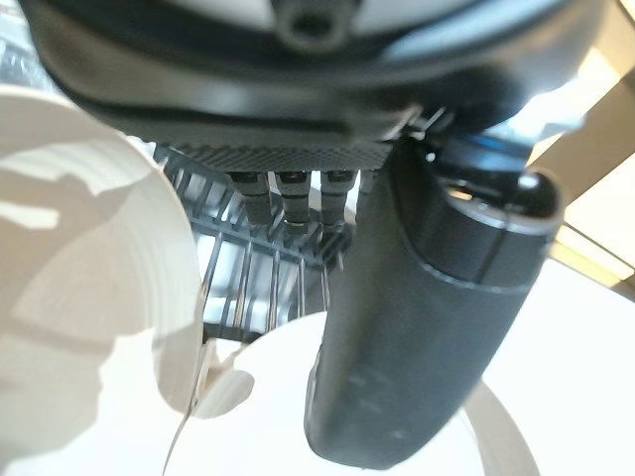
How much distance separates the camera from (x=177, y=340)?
202mm

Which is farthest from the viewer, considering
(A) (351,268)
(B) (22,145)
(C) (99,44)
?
(B) (22,145)

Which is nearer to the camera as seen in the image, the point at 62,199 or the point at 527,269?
the point at 527,269

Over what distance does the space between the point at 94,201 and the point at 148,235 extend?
0.111 feet

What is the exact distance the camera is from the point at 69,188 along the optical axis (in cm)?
12.3

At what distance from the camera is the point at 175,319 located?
199mm

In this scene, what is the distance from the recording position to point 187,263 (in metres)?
0.189

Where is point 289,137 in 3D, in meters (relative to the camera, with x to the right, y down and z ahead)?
(-0.009, -0.023, 0.060)

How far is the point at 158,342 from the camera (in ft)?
0.651

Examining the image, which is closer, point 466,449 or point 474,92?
point 474,92

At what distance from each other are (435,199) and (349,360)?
0.037 m

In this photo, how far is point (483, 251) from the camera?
0.044 meters

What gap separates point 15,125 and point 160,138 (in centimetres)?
7.7

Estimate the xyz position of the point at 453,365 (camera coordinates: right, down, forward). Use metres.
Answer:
(0.022, 0.021, 0.055)

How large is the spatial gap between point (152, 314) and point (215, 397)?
0.221 feet

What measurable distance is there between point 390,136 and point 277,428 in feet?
0.695

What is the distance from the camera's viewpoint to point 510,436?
17.2cm

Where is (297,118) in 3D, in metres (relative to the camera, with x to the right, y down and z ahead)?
(-0.006, -0.023, 0.053)

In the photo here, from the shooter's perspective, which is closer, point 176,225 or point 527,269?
point 527,269

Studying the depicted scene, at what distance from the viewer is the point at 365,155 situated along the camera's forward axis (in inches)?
3.04

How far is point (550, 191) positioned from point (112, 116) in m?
0.077

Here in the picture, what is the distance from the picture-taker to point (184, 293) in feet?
0.640

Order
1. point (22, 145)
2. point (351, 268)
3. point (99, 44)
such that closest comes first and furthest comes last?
point (99, 44) → point (351, 268) → point (22, 145)
